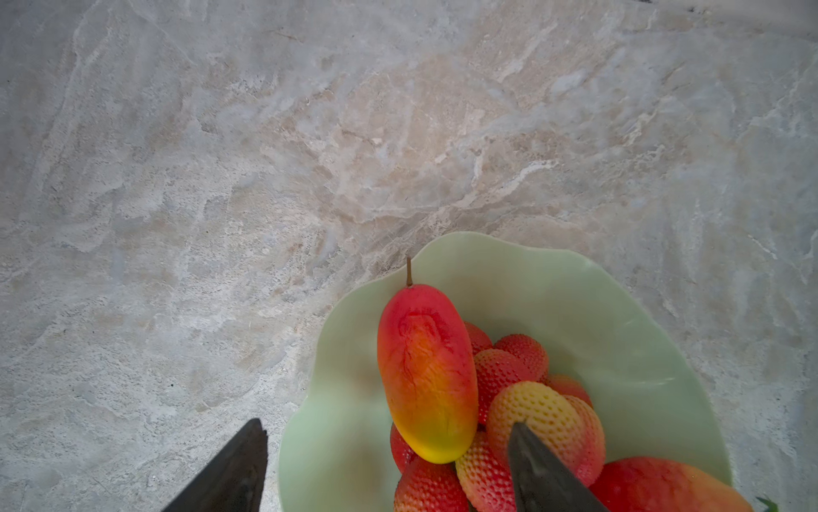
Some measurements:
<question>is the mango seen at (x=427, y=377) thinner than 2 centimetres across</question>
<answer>Nope.</answer>
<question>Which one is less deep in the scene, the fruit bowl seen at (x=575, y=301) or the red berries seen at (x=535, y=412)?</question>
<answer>red berries</answer>
